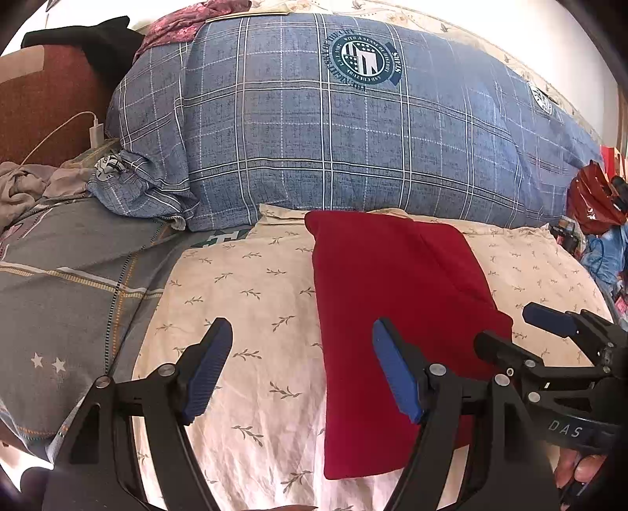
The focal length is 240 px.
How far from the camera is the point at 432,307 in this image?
6.69 inches

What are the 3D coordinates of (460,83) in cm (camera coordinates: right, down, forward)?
(33.2, -36.7, 32.6)

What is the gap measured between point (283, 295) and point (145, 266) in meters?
0.207

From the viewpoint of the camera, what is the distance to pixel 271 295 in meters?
0.261

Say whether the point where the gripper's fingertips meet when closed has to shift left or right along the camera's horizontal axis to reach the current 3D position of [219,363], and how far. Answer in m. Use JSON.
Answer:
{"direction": "left", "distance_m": 0.035}

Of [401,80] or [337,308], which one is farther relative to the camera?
[401,80]

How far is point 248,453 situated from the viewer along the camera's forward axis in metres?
0.130

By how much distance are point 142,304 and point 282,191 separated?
27.7cm

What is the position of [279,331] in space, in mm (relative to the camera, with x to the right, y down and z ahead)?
(-23, 70, 222)

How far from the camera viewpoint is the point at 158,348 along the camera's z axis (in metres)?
0.203

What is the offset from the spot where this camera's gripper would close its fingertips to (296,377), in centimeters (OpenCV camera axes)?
(-0.5, 6.4, 5.4)

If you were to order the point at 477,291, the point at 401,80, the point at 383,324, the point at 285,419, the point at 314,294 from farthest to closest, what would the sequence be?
1. the point at 401,80
2. the point at 314,294
3. the point at 477,291
4. the point at 285,419
5. the point at 383,324

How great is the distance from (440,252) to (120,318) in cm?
36.4

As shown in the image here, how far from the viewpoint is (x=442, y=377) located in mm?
66

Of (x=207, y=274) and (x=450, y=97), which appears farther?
(x=450, y=97)

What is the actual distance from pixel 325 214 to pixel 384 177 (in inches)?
7.59

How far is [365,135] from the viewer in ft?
1.226

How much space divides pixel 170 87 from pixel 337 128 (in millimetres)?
330

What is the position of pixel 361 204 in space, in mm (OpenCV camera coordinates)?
(104, -96, 417)

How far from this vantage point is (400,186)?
1.303ft

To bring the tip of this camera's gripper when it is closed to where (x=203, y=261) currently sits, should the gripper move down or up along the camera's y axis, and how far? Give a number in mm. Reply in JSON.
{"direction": "up", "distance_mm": 29}

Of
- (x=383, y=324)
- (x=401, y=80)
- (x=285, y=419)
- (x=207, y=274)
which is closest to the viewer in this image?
(x=383, y=324)

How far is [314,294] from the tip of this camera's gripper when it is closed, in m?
0.133

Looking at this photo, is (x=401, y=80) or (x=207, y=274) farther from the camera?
(x=401, y=80)

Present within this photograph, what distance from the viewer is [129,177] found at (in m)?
0.332

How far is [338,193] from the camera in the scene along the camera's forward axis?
405 millimetres

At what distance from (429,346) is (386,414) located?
0.058 meters
